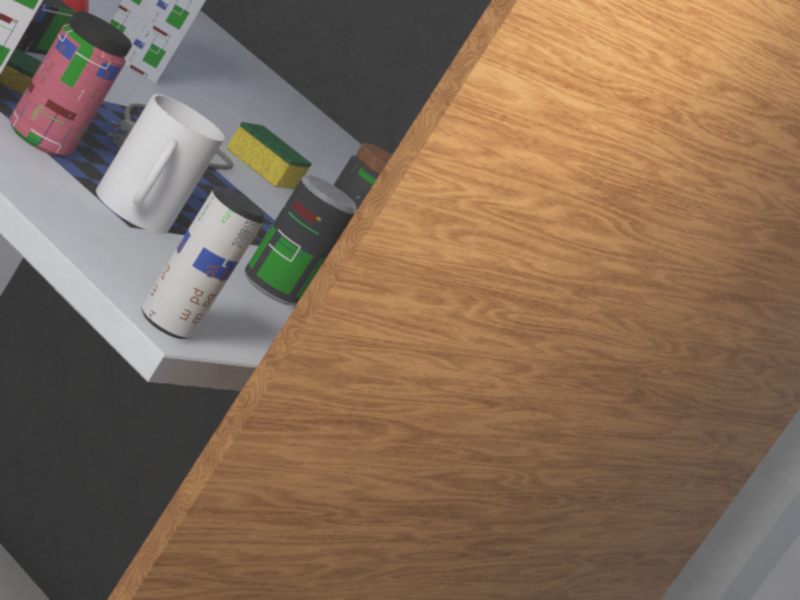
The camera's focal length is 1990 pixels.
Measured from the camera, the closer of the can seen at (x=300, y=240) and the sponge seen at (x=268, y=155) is the can.
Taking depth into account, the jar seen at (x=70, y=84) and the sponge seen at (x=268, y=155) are 0.5 m apart.
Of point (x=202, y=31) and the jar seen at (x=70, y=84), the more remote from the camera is point (x=202, y=31).
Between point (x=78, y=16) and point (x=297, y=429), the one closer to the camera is point (x=297, y=429).
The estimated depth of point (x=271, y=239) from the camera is 2.0 m.
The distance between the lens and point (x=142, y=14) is 2.5 m.
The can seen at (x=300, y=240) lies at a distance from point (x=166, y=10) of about 0.6 m.
